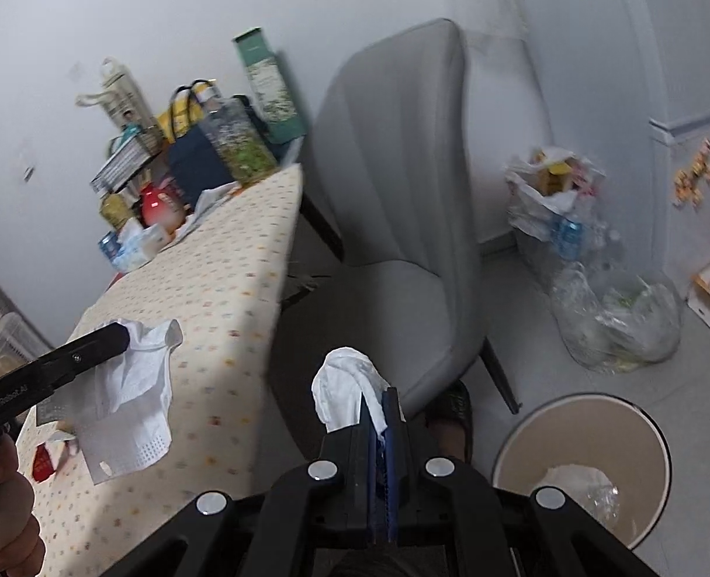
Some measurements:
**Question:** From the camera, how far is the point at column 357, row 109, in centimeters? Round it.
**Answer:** About 66 centimeters.

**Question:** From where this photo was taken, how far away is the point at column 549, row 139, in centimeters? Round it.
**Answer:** Estimated at 102 centimeters.

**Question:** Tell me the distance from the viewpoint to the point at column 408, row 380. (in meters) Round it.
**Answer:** Maybe 0.55 meters.

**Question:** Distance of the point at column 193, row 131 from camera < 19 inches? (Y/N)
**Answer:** N

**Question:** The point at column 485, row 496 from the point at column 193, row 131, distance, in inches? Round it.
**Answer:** About 33 inches, straight-line.

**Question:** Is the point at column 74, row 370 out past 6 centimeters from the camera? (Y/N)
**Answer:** Y

